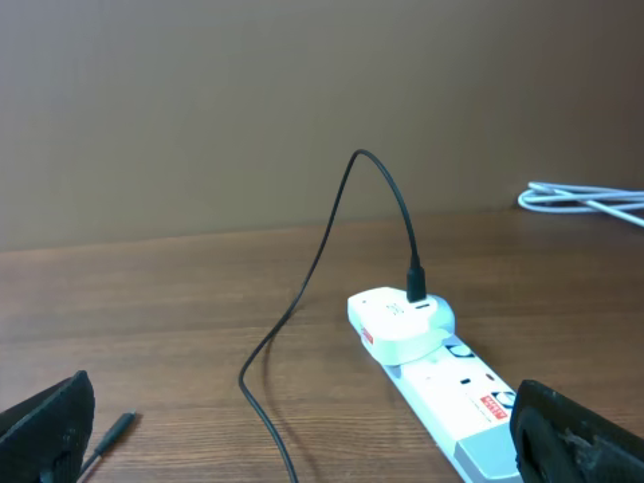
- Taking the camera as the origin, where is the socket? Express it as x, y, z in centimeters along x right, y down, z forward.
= 10.4, 10.3, 29.6
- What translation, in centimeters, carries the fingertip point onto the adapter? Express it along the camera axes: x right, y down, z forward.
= 7.3, 2.6, 22.4
